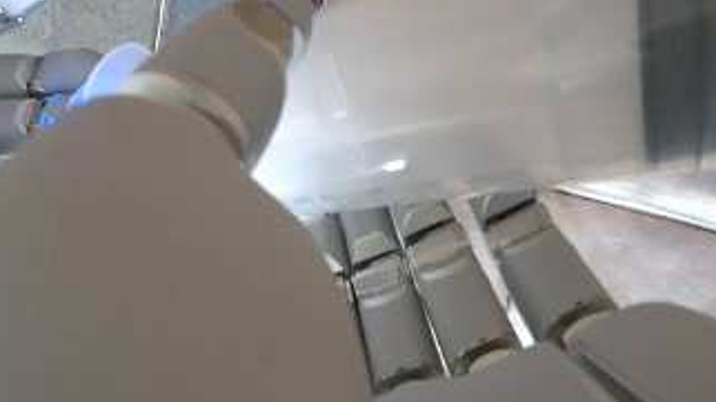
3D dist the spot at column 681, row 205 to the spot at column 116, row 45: 0.854 metres
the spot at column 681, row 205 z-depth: 0.420 metres
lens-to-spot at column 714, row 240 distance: 0.410 metres
